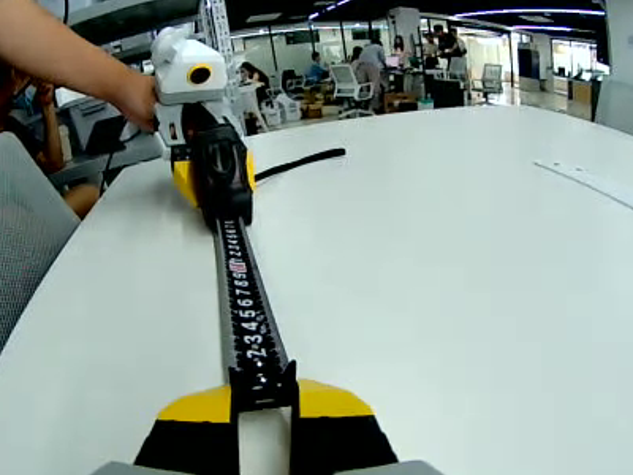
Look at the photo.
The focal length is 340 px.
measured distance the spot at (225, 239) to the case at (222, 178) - 6.0 cm
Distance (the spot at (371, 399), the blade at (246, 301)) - 8.1 cm
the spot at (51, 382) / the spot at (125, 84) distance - 35.1 cm
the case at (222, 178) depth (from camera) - 26.5 cm
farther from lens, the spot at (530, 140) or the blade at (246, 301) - The spot at (530, 140)
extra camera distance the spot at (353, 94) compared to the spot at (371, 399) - 418.2 cm
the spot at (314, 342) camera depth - 16.3 cm
